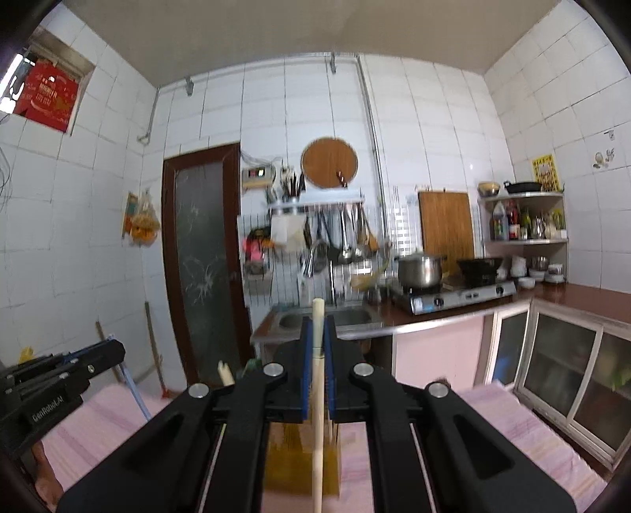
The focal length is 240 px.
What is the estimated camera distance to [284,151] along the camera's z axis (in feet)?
4.972

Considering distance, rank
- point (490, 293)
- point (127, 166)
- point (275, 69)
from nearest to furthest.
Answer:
point (490, 293) < point (127, 166) < point (275, 69)

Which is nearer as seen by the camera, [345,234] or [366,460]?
[366,460]

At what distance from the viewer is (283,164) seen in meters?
1.508

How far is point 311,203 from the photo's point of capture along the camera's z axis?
1.464m

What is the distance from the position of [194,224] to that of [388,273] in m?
1.378

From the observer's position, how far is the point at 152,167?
1518 millimetres

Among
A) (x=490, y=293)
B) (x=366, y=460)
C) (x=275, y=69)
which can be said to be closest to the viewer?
(x=366, y=460)

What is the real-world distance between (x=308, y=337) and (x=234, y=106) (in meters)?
1.938

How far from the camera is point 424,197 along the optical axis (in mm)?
1519

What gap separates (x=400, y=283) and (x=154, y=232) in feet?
5.650

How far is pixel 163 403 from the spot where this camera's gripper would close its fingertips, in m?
0.591

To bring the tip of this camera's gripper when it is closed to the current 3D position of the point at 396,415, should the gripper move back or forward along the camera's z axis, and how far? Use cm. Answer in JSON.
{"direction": "back", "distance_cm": 7.3}

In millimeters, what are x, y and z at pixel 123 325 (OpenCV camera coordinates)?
(-1352, 464, 1260)

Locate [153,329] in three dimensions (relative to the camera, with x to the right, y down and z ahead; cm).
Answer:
(-132.1, 56.8, 158.6)

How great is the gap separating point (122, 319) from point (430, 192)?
233.9 centimetres

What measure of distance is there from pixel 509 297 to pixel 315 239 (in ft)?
4.071

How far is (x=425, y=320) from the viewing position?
1000 millimetres

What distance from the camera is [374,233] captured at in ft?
4.975

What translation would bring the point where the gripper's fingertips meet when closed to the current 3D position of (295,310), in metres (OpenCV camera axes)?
(-0.122, 0.264, 1.264)

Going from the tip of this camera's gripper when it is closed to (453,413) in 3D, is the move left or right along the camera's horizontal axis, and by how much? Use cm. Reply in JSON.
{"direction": "right", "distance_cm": 4.1}

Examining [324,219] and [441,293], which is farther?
[324,219]

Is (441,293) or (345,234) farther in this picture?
(345,234)

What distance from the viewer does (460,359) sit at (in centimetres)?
105.8

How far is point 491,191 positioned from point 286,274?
5.303 feet

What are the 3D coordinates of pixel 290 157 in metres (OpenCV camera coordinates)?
(-0.170, -0.676, 1.517)

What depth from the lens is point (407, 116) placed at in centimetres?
150.7
